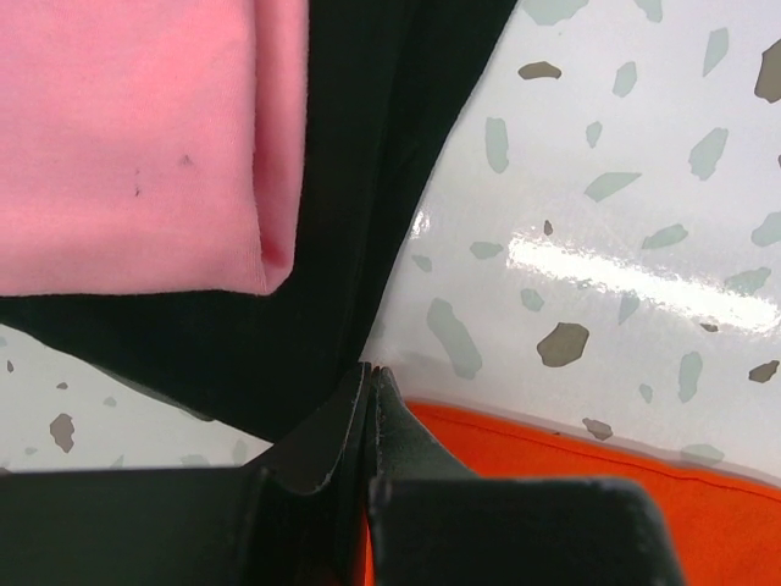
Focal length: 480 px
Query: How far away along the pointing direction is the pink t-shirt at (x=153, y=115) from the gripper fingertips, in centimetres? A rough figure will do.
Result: 3
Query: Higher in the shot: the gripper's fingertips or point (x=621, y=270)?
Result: point (x=621, y=270)
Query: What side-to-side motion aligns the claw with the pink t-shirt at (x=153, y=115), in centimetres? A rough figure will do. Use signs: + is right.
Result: -5
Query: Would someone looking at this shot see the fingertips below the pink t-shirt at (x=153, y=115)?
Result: yes
